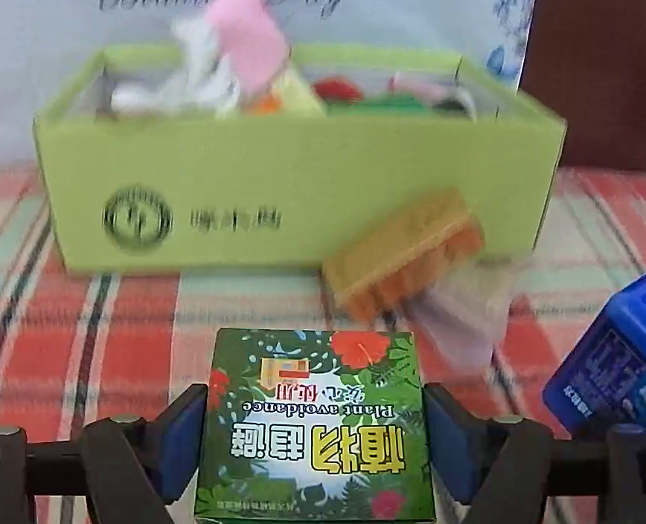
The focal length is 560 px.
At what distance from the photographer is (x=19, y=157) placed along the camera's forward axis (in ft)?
1.30

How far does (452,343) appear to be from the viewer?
0.28 metres

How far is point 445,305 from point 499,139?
0.09m

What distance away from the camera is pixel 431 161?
0.28 m

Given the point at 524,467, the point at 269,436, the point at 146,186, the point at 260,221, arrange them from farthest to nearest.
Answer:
the point at 260,221
the point at 146,186
the point at 269,436
the point at 524,467

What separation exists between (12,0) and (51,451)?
35.9 cm

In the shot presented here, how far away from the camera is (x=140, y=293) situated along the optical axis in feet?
0.94

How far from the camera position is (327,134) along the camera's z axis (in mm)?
258

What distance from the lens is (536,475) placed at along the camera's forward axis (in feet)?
0.26

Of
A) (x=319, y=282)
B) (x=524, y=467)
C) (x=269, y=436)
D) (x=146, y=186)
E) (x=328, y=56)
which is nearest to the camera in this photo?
(x=524, y=467)

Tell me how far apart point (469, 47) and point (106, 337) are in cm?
33.4

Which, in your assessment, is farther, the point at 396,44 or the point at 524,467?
the point at 396,44

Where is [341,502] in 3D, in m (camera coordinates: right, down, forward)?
(0.004, 0.056, 0.119)

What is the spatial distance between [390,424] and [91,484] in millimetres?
79

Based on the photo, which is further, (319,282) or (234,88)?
(319,282)

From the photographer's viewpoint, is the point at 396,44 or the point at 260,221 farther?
the point at 396,44

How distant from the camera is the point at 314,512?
0.12 metres

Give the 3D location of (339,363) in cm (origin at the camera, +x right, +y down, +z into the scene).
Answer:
(0.4, 2.7, 14.5)

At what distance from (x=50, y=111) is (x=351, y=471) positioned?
22.9 cm

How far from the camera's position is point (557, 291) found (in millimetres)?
330

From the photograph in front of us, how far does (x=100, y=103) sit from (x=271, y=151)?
0.17 metres

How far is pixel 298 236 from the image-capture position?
29.3 centimetres

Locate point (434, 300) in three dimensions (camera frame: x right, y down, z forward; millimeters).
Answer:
(57, 20, 280)
